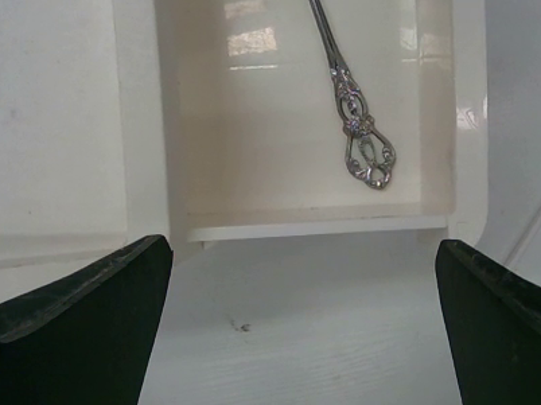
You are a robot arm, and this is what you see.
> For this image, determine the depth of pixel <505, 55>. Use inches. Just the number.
16.0
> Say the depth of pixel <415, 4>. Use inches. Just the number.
10.3
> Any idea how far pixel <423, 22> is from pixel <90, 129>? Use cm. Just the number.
16.2
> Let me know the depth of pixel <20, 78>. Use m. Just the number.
0.209
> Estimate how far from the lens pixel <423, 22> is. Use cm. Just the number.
25.0
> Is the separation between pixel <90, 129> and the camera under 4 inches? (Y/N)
N.
